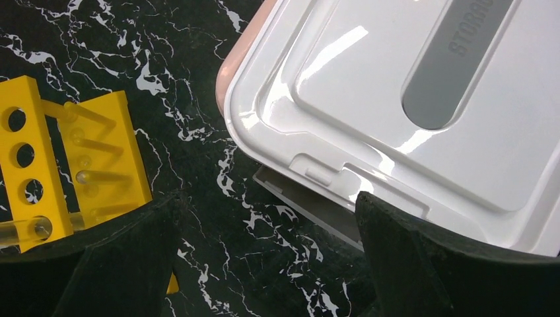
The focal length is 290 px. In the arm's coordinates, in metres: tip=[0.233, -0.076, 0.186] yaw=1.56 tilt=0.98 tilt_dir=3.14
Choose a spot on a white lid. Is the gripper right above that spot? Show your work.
White lid: at (362, 70)
Going straight down, the gripper lands at: (271, 194)
Gap right in the image ≈ 0.054 m
Gap up in the image ≈ 0.072 m
Image right, in the arm's axes = (cos(yaw), sin(yaw)) = (cos(1.56), sin(1.56)) = (0.011, 1.000)
Image up, in the arm's axes = (-sin(yaw), cos(yaw)) = (-1.000, 0.011)
Move = gap right × image right + gap up × image up = 0.054 × (0.011, 1.000) + 0.072 × (-1.000, 0.011) = (-0.071, 0.055) m
Goal = tip + move = (0.233, -0.076) + (-0.071, 0.055) = (0.162, -0.021) m
Distance to move = √((-0.071)² + 0.055²) = 0.090 m
Lined up (within 0.02 m)? 0.090 ≥ 0.02, so no
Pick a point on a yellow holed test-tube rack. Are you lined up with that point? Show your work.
Yellow holed test-tube rack: at (113, 152)
Going straight down, the gripper lands at: (271, 194)
Gap right in the image ≈ -0.169 m
Gap up in the image ≈ 0.041 m
Image right, in the arm's axes = (cos(yaw), sin(yaw)) = (cos(1.56), sin(1.56)) = (0.011, 1.000)
Image up, in the arm's axes = (-sin(yaw), cos(yaw)) = (-1.000, 0.011)
Move = gap right × image right + gap up × image up = -0.169 × (0.011, 1.000) + 0.041 × (-1.000, 0.011) = (-0.043, -0.169) m
Goal = tip + move = (0.233, -0.076) + (-0.043, -0.169) = (0.190, -0.245) m
Distance to move = √((-0.043)² + (-0.169)²) = 0.174 m
Lined up (within 0.02 m)? 0.174 ≥ 0.02, so no
